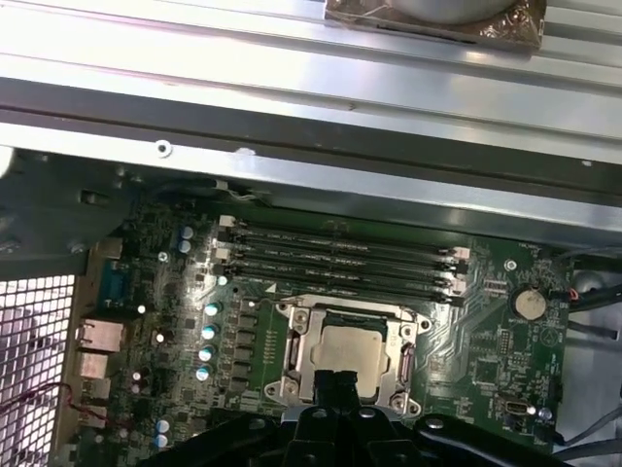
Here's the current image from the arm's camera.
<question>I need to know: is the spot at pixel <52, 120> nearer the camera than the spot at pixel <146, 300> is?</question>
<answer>Yes</answer>
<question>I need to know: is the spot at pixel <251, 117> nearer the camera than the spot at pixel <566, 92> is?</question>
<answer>Yes</answer>
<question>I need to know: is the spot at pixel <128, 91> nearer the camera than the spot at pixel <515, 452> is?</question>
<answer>No</answer>
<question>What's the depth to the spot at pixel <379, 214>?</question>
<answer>22.6 cm</answer>
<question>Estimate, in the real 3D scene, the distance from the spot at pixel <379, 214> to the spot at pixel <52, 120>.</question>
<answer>16.5 cm</answer>
